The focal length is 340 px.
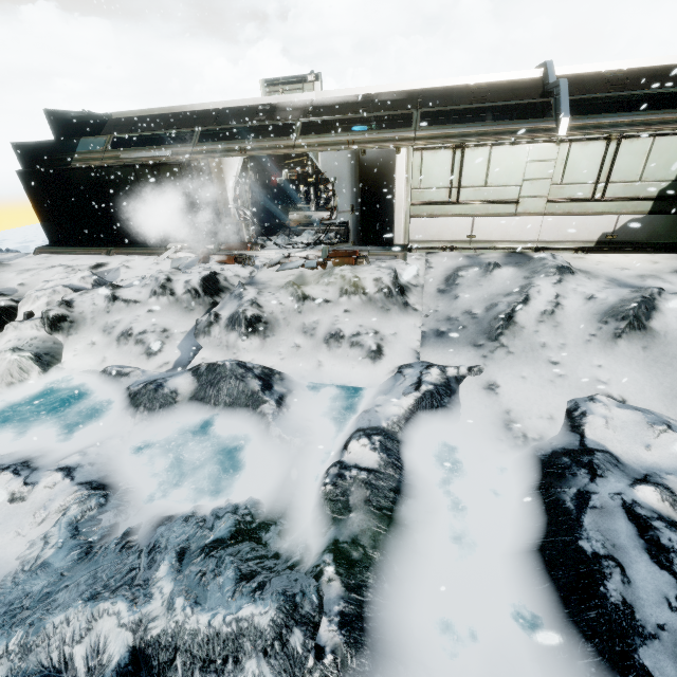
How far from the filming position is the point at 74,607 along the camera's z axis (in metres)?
3.08

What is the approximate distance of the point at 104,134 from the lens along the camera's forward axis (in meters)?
13.3

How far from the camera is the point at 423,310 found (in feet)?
26.9

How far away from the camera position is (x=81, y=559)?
3801mm

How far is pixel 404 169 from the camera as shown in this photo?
9719 millimetres

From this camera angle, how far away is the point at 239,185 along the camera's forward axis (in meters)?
10.2

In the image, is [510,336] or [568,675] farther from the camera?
[510,336]

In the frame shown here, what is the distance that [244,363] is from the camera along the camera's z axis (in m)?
6.50

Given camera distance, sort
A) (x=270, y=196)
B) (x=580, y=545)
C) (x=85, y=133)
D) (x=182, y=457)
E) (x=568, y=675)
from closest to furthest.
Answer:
(x=568, y=675), (x=580, y=545), (x=182, y=457), (x=85, y=133), (x=270, y=196)

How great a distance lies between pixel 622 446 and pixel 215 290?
8.86m

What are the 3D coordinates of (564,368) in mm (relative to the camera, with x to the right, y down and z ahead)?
(4029, 538, 6039)

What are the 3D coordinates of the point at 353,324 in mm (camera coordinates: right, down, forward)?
(340, -317, 7508)

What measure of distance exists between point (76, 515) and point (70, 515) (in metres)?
0.07

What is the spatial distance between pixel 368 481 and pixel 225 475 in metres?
2.26

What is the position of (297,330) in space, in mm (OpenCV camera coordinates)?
(-914, -178, 7598)

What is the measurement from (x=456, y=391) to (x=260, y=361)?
398cm

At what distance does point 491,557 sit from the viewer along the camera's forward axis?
3900 mm

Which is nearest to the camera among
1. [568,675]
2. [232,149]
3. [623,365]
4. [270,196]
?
[568,675]

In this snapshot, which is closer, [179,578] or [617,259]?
[179,578]

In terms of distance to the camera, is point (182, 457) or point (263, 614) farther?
point (182, 457)

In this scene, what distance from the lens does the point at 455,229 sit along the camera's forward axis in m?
10.0

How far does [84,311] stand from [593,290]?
1185cm

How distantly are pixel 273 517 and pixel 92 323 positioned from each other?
7154 millimetres
